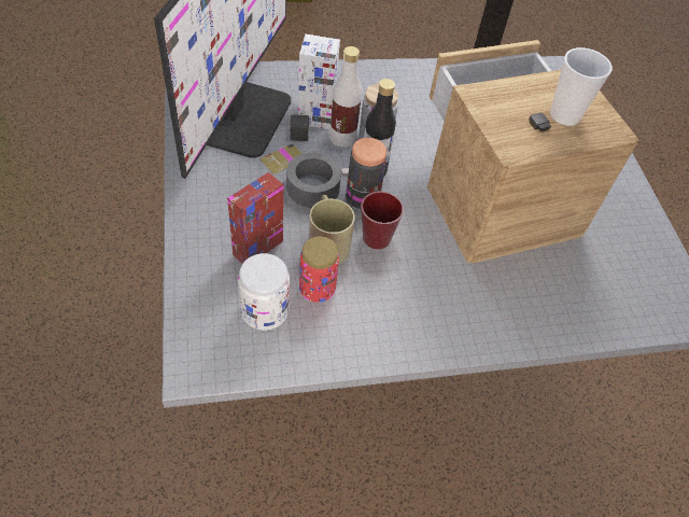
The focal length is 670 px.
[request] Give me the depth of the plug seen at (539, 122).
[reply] 1.15m
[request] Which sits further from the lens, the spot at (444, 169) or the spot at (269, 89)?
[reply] the spot at (269, 89)
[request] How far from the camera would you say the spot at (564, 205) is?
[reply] 1.25m
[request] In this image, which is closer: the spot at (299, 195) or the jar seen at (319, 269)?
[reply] the jar seen at (319, 269)
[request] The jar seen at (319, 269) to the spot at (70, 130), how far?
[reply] 1.78m
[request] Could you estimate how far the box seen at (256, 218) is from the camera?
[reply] 1.19m
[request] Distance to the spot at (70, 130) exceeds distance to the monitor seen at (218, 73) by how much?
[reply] 1.27m
